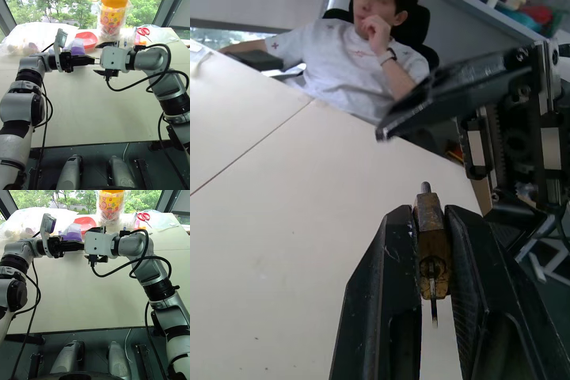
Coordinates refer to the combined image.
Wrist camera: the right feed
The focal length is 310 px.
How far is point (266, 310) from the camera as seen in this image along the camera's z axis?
24.8 centimetres

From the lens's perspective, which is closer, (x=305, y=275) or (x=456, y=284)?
(x=456, y=284)

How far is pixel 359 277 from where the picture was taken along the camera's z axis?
0.228 feet

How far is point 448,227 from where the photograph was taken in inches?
3.53

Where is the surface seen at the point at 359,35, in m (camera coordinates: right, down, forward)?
(-0.061, -0.471, 0.949)

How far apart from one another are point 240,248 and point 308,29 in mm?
871

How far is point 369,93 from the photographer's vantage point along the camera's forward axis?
0.962 m

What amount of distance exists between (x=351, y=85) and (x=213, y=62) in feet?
1.384

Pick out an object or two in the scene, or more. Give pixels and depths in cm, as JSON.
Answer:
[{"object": "small brass block padlock", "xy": [431, 245], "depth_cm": 8.5}]

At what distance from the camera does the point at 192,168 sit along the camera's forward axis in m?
0.350

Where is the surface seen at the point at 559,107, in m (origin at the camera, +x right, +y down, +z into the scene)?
(0.069, -0.032, 0.115)

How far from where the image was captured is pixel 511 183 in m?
0.140

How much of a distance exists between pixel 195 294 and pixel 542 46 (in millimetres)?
269

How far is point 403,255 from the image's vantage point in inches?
2.79

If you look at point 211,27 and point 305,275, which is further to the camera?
point 211,27

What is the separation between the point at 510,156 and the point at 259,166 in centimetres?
34.0

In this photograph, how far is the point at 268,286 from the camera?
0.267 m

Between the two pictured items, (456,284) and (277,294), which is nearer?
(456,284)
